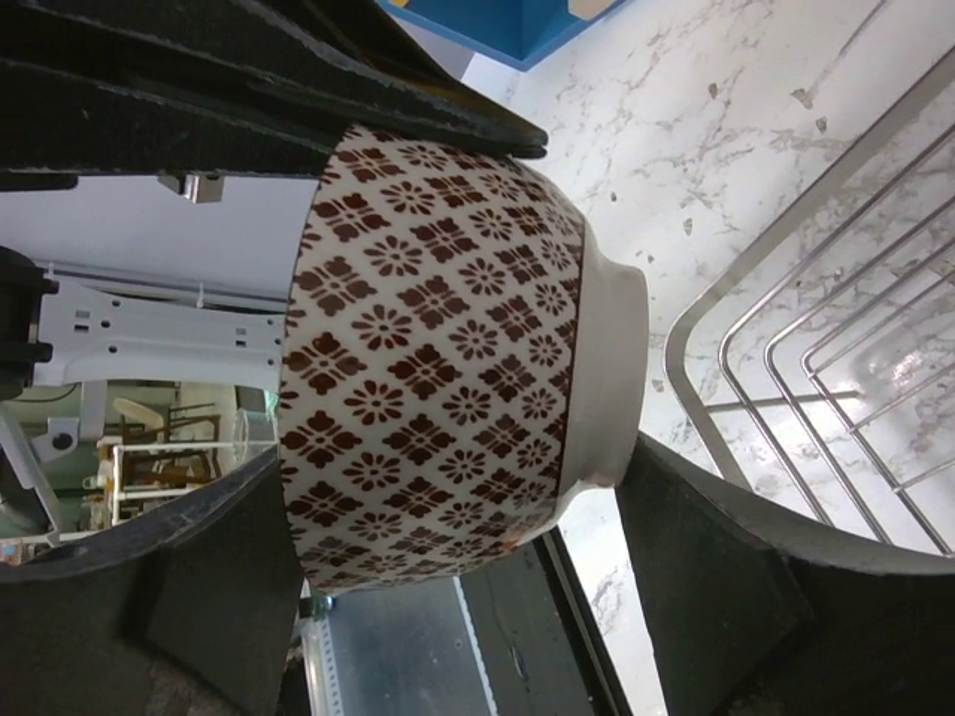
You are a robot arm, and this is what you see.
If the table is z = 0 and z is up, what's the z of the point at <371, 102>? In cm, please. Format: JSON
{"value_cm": 28.0}

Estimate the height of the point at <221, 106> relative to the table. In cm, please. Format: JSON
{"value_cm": 30.3}

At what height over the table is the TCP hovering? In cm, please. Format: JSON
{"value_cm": 23.7}

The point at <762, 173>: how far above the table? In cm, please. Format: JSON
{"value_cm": 0.0}

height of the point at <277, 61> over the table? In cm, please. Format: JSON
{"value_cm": 29.6}

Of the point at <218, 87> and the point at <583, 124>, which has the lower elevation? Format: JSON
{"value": "point at <583, 124>"}

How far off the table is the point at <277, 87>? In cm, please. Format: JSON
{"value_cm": 29.5}

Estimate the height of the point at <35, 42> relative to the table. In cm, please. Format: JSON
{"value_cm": 33.0}

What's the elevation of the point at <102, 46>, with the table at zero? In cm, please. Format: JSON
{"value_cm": 32.1}

